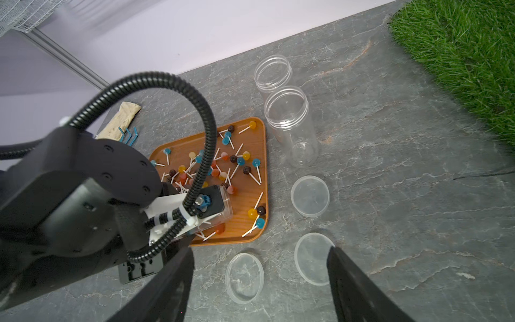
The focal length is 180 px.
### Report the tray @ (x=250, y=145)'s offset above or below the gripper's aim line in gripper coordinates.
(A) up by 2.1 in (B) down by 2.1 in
B

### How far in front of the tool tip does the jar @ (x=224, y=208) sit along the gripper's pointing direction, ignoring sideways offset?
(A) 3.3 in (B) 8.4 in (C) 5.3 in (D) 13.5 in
A

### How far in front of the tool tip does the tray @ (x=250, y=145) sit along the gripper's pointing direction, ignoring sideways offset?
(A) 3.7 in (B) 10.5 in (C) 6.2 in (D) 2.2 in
B

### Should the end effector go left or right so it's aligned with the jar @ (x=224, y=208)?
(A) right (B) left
B

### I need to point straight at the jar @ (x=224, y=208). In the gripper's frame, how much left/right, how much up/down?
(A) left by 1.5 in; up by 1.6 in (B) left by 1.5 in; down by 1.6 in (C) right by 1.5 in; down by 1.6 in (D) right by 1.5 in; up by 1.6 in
B

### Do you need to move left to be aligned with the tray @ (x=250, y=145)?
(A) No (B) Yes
B

